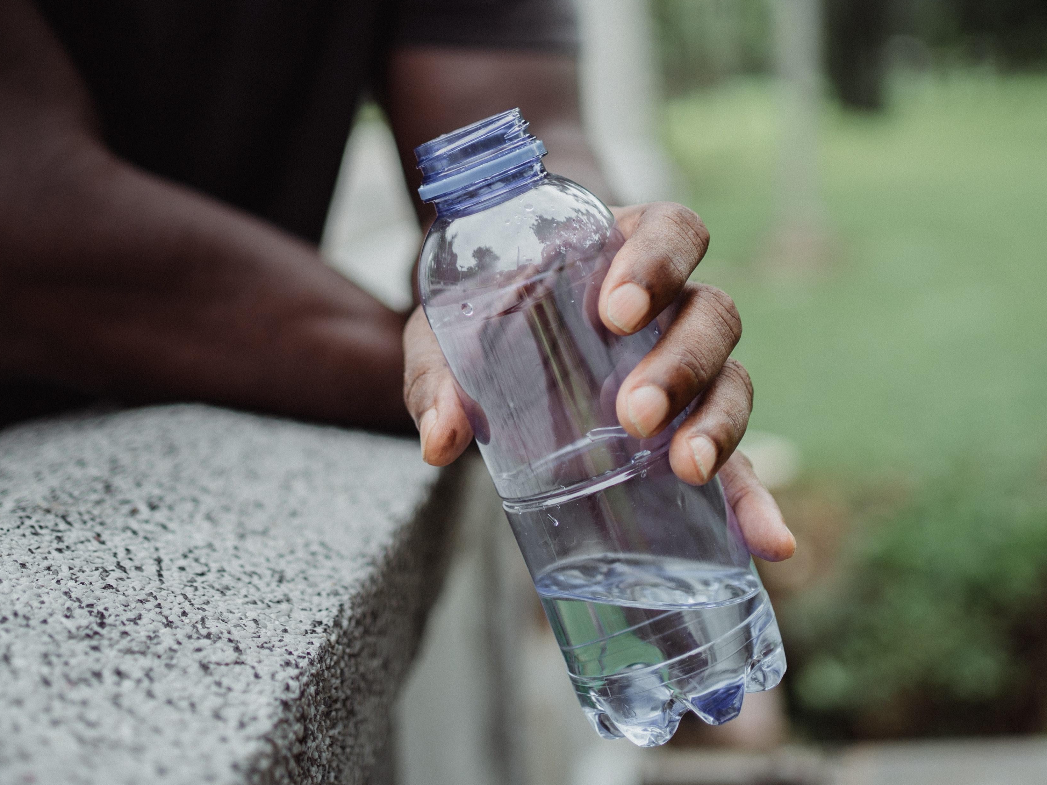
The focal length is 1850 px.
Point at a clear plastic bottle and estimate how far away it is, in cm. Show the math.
Pixel: (571, 446)
Edge pixels: (457, 134), (705, 718)
Size in pixels = √((705 − 457)² + (718 − 134)²) = 634 px
Actual size ≈ 18.5 cm
Distance = focal length × actual size / size in pixels = 1850 × 18.5 / 634 = 54.0 cm
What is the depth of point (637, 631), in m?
0.547
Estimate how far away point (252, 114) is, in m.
0.686
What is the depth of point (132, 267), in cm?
58.0
